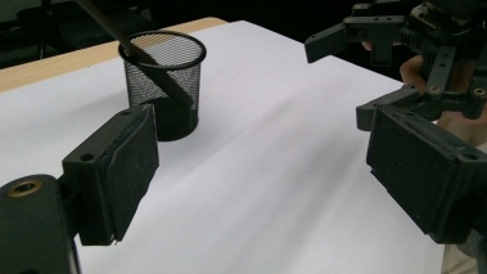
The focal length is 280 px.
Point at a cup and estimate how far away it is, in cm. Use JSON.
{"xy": [162, 84], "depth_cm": 27.8}
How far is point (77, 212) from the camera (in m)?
0.07
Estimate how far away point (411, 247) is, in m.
0.27
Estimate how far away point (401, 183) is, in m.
0.09
